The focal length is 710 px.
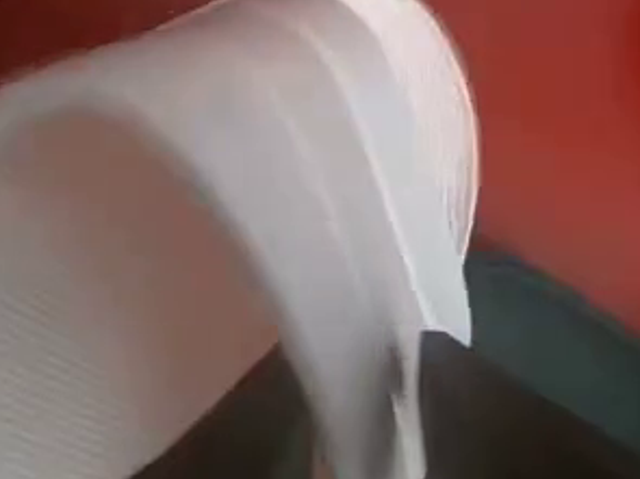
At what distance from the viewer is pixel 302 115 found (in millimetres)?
114

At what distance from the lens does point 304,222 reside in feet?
0.345

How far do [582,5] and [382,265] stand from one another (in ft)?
0.431

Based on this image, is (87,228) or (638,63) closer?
(87,228)

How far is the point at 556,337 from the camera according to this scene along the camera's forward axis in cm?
22.5

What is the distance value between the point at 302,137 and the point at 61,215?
59 millimetres

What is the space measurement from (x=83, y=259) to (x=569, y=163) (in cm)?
14.8

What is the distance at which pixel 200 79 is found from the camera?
0.112m

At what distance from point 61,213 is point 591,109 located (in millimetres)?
157

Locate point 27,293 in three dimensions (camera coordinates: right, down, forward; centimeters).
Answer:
(-6.2, 1.1, 14.8)

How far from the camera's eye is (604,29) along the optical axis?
8.23 inches

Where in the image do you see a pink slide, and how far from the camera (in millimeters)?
(118,293), 148 millimeters

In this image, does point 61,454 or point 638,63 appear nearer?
point 61,454

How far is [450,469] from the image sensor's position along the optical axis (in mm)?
89

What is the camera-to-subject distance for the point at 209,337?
0.147m

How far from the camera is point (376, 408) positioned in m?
0.104

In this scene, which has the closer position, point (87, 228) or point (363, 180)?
point (363, 180)

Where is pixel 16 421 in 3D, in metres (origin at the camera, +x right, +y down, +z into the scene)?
(-0.067, 0.040, 0.154)
